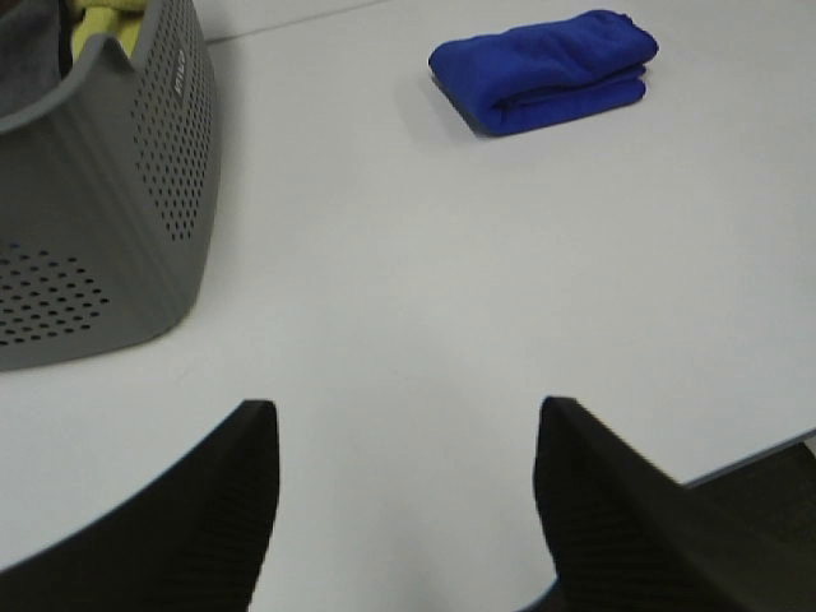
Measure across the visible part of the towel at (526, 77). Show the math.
Real size ≈ 18.1 cm
Edge pixels: (447, 95), (657, 49)
Size in pixels = √((657 - 447)² + (95 - 49)²) = 215 px
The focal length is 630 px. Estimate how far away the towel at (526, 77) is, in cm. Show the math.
Depth = focal length × real size / size in pixels = 630 × 18.1 / 215 = 53.0 cm
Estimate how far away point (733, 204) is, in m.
0.484
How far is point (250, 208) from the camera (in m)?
0.511
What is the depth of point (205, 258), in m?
0.479
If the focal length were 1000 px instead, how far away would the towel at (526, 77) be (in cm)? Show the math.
Depth = focal length × real size / size in pixels = 1000 × 18.1 / 215 = 84.2 cm
